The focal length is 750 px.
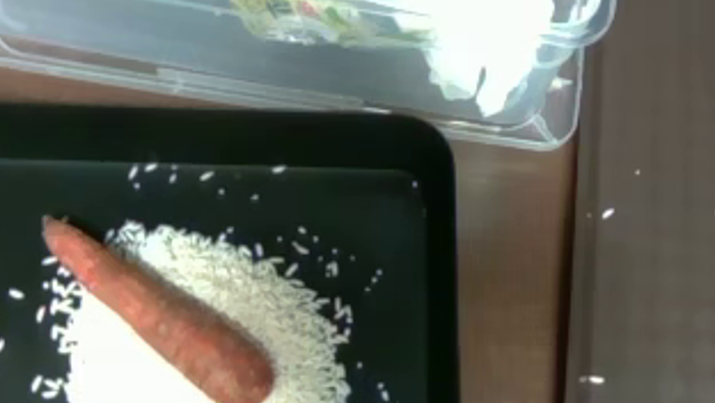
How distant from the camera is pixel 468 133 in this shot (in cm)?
37.6

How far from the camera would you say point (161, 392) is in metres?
0.332

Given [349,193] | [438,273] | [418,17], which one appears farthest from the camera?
[349,193]

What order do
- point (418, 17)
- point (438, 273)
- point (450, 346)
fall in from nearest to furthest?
point (418, 17)
point (450, 346)
point (438, 273)

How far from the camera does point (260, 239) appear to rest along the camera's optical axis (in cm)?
36.0

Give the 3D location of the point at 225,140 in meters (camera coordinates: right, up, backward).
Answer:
(-0.060, 0.029, -0.360)

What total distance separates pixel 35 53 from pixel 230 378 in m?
0.208

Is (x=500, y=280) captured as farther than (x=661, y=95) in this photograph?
No

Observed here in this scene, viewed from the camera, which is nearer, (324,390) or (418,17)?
(418,17)

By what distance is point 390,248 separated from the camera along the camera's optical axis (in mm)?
357

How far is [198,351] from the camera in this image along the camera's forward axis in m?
0.312

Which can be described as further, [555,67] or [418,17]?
[555,67]

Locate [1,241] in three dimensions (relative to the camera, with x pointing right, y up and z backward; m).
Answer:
(-0.160, -0.018, -0.360)

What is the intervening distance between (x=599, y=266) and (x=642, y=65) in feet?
0.406

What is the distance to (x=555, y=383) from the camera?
33.4 centimetres

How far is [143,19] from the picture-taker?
1.148ft

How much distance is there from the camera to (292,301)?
1.133 feet

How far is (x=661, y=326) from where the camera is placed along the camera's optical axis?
0.339m

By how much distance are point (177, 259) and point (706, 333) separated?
0.250 metres

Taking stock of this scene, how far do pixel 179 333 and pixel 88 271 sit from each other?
5.1 cm

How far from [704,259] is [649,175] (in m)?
0.051

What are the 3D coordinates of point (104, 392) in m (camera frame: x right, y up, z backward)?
(-0.106, -0.081, -0.332)

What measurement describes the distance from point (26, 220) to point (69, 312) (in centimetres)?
5.1
